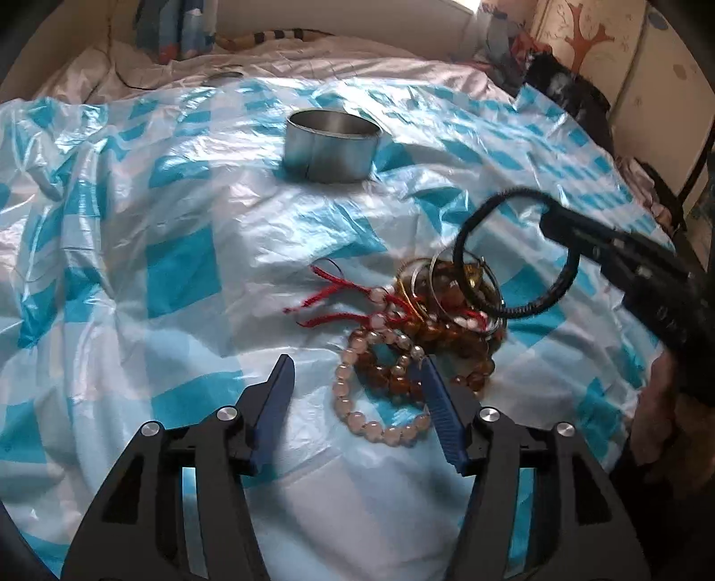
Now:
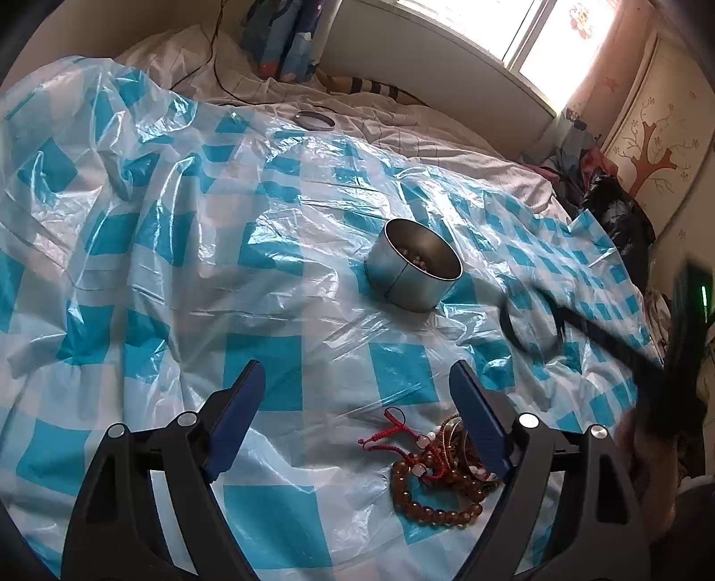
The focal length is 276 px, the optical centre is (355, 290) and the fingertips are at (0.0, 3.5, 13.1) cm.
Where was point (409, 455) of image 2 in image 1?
[367, 318]
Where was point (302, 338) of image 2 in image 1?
[212, 223]
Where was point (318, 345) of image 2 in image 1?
[228, 222]
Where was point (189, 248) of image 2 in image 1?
[109, 199]
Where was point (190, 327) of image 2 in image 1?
[117, 260]
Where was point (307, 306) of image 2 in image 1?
[216, 197]
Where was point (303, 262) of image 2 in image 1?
[211, 167]
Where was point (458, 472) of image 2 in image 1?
[436, 323]
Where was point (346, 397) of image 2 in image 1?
[266, 261]
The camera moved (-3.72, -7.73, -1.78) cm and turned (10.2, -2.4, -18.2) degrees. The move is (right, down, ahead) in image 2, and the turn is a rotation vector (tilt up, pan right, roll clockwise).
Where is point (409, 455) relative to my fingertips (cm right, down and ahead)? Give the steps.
Match in image 1: (367, 318)
Lens distortion: too large to triangulate
Depth by eye ≈ 17.2 cm
Right of the camera ≈ 4.0 cm
Down from the camera ≈ 12.0 cm
From the fingertips = (right, down, depth) - fingertips = (4.0, 12.0, 17.2) - (0.0, 3.5, 13.1) = (4.0, 8.5, 4.1) cm
If I closed now, would that point be between the fingertips? no
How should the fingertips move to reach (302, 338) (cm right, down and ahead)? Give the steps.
Match in image 1: (212, 223)
Lens distortion: too large to triangulate
Depth by eye ≈ 19.9 cm
Right of the camera = (x - centre x) · depth / focal length = (302 - 355) · 19.9 / 276 = -3.8 cm
Down from the camera = (y - centre y) · depth / focal length = (338 - 290) · 19.9 / 276 = 3.5 cm
From the fingertips = (right, down, depth) - fingertips = (-3.8, 3.5, 19.9) - (0.0, 3.5, 13.1) = (-3.8, 0.0, 6.8) cm
If I closed now, would that point be between the fingertips? no
